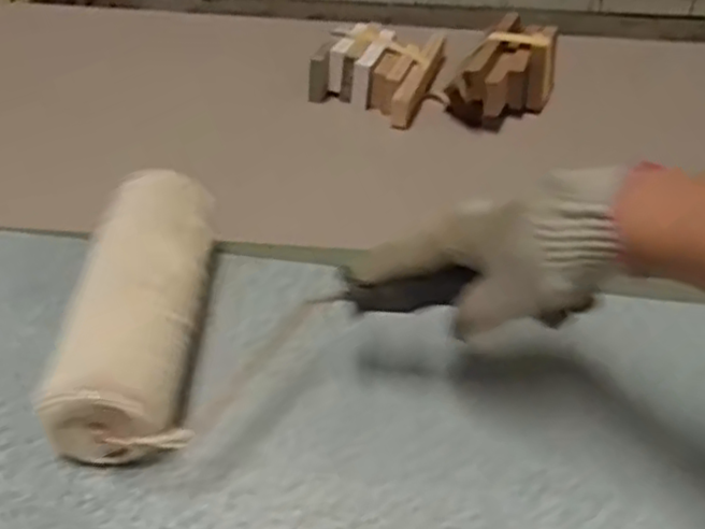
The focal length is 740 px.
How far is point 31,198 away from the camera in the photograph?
3.337 feet

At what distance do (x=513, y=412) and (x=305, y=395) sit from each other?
0.14 meters

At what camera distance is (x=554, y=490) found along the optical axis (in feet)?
1.44

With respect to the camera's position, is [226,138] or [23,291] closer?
[23,291]

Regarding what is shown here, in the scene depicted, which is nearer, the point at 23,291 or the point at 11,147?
the point at 23,291

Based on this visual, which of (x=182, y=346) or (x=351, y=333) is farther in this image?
(x=351, y=333)

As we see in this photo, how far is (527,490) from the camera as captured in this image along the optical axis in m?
0.44

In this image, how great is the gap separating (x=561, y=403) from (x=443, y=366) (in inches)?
3.28

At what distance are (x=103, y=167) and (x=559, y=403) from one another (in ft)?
2.55

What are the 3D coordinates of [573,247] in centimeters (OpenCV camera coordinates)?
(11.1, -0.8, 37.3)

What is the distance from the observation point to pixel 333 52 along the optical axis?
0.88m

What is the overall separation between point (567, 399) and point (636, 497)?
0.250 ft

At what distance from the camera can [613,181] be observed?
375 millimetres

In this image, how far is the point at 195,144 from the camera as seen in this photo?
1074mm

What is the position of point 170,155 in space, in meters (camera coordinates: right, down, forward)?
(-0.263, -0.158, 1.071)

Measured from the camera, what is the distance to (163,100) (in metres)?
1.05

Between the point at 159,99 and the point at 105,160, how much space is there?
11.5cm

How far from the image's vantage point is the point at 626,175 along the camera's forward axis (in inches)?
14.62

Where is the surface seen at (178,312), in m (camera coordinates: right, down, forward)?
(-0.111, 0.031, 0.474)

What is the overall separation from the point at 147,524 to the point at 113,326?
0.372ft

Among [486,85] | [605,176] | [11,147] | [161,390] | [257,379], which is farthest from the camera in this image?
[11,147]

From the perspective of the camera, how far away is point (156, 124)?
105.7 centimetres

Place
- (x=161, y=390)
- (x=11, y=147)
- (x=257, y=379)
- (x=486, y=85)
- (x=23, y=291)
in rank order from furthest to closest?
(x=11, y=147), (x=486, y=85), (x=23, y=291), (x=257, y=379), (x=161, y=390)
